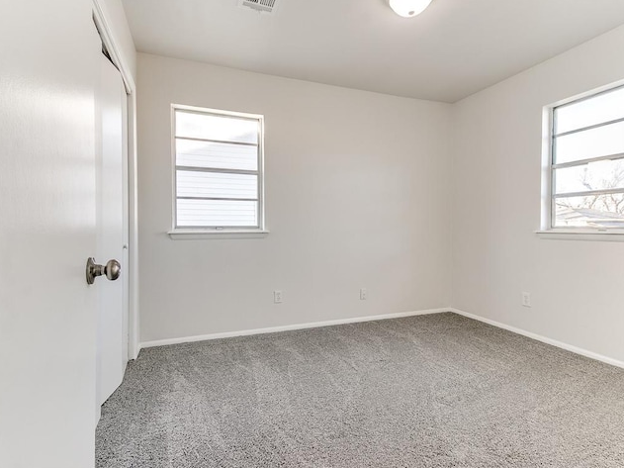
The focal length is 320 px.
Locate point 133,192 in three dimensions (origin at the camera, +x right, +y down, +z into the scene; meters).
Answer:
(-1.43, -0.33, 2.54)

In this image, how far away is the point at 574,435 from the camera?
1627 mm

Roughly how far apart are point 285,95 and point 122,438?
3.00m

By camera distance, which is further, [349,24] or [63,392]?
[349,24]

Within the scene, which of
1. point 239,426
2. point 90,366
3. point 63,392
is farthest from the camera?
point 239,426

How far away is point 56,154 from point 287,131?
2.75 meters

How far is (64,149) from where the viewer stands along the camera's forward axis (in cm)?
67

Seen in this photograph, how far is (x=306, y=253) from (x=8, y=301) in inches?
114

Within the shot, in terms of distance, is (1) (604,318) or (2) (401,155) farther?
(2) (401,155)

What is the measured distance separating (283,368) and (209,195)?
173cm

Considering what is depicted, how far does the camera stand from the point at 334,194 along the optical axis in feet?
11.3

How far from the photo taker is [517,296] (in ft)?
10.5

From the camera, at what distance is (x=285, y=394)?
6.61 feet

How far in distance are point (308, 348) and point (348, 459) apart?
1.33 m

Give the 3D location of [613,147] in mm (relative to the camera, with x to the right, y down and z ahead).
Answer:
(2423, -692, 2562)

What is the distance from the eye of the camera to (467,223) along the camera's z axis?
3758 mm

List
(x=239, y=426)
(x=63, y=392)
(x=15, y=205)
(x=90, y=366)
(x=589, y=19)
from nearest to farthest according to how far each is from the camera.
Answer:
(x=15, y=205) < (x=63, y=392) < (x=90, y=366) < (x=239, y=426) < (x=589, y=19)

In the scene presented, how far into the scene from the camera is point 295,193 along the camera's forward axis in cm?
327

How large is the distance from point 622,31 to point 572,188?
120 centimetres

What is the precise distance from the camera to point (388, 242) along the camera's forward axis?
369 centimetres

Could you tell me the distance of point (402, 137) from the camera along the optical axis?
3.75m

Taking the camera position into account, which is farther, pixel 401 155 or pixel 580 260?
pixel 401 155

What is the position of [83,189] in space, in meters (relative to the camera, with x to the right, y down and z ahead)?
(-0.57, -0.11, 0.80)
